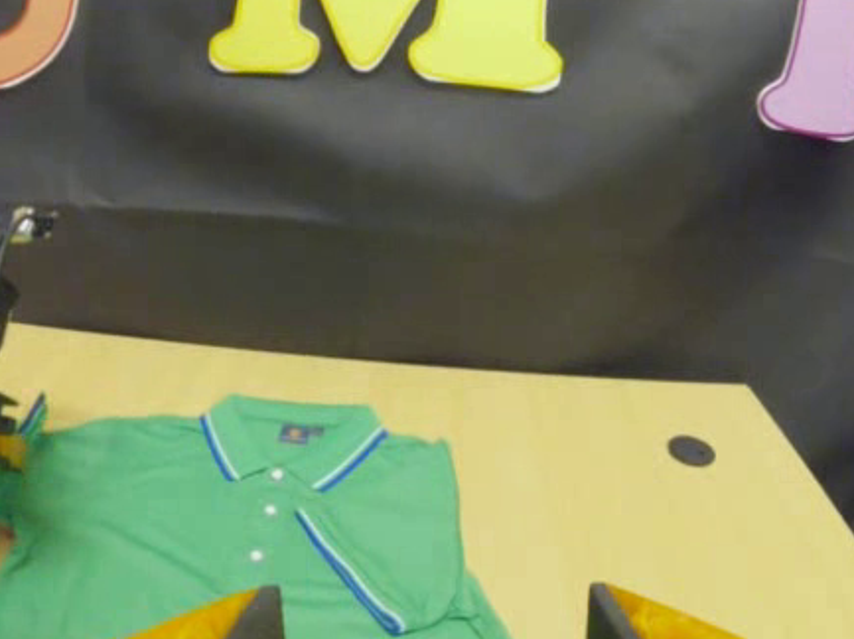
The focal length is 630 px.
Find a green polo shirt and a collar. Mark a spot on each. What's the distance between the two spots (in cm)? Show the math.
Green polo shirt: pixel (121, 559), depth ≈ 40.5 cm
Collar: pixel (251, 444), depth ≈ 56.6 cm
Gap across the image ≈ 9.8 cm
Depth gap = 56.6 - 40.5 = 16.1 cm
Distance = √(gap across the image² + depth gap²) = √(9.8² + 16.1²) = 18.8 cm
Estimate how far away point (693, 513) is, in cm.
53.7
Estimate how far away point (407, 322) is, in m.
0.72
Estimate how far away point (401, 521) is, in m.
0.50
